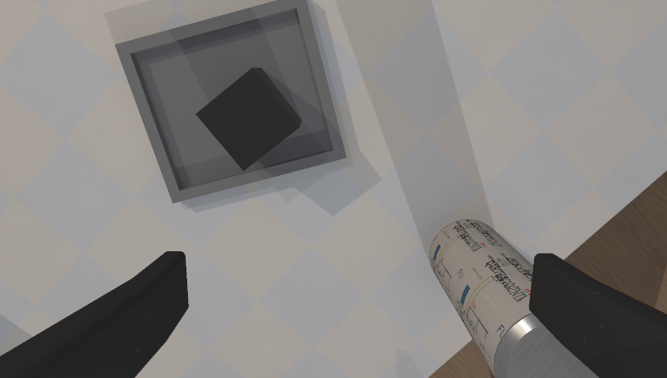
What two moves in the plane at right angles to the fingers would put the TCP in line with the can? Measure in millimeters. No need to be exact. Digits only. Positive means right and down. (74, 47)
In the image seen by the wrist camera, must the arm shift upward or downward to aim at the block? up
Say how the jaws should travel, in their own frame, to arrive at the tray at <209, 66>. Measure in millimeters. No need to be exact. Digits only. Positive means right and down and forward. (-86, -70, 180)
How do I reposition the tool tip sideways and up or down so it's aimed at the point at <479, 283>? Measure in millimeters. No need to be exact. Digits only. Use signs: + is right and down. (73, 47)
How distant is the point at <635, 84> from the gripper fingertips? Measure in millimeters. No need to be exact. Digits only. 282
